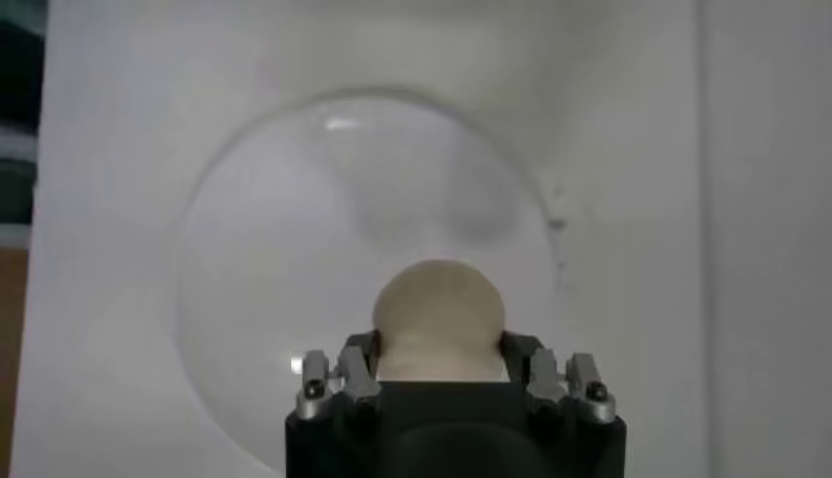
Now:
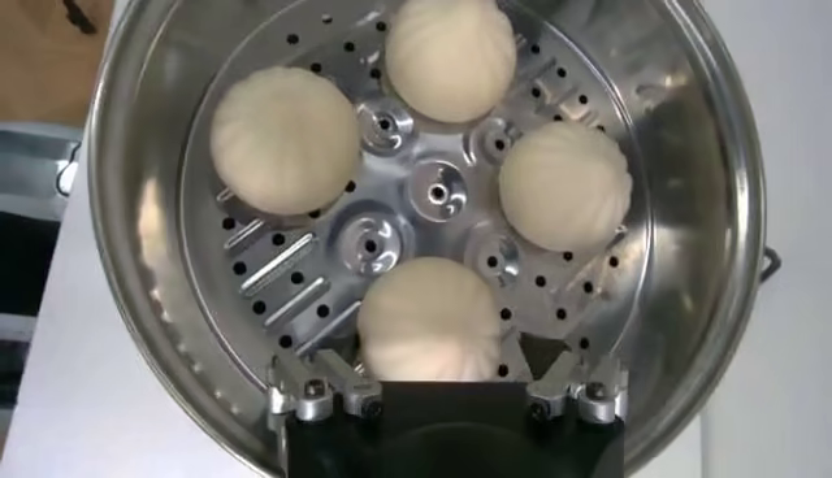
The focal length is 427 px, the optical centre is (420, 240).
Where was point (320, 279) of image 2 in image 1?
out of view
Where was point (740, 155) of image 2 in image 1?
out of view
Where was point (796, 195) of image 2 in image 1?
out of view
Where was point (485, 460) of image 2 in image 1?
on the gripper
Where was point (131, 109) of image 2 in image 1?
out of view
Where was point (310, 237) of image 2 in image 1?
out of view
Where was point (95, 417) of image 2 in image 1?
[114, 20]
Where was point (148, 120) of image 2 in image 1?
out of view
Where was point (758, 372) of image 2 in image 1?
out of view
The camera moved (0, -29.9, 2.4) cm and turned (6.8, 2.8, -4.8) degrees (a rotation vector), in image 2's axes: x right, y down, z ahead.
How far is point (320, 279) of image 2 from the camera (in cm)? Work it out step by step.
In image 1: out of view, so can't triangulate
Depth ~ 23.4 cm
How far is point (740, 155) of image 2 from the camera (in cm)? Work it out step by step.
In image 1: out of view, so can't triangulate
Depth ~ 20.1 cm
